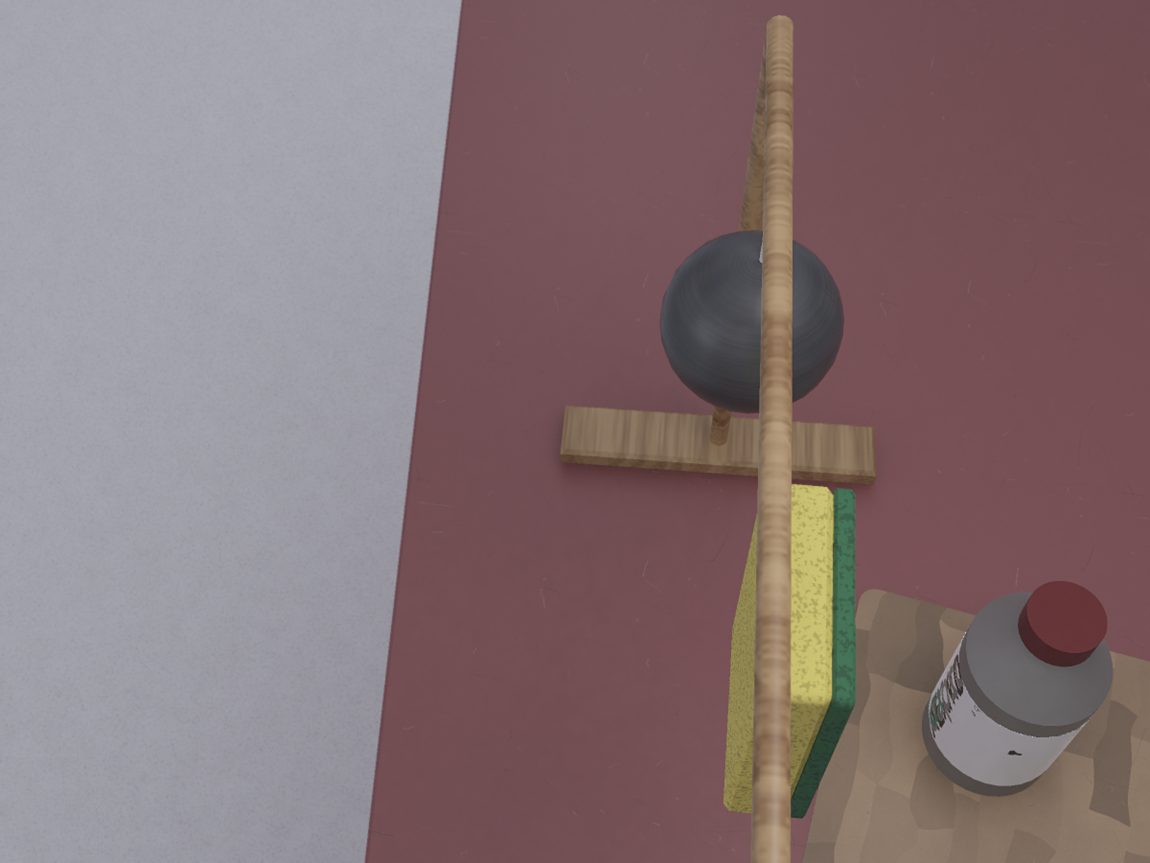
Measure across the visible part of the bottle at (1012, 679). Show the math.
Actual size ≈ 5.7 cm
Endpoints: (962, 638), (1078, 733)
Size in pixels = √((1078 − 962)² + (733 − 638)²) = 150 px
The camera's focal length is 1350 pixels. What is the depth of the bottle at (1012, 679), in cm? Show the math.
Distance from the camera = focal length × actual size / size in pixels = 1350 × 5.7 / 150 = 51.3 cm
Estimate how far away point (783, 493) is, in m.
0.364
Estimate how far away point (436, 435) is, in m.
0.710
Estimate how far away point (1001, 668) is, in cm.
53.1
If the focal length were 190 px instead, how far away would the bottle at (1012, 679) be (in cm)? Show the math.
Distance from the camera = focal length × actual size / size in pixels = 190 × 5.7 / 150 = 7.2 cm
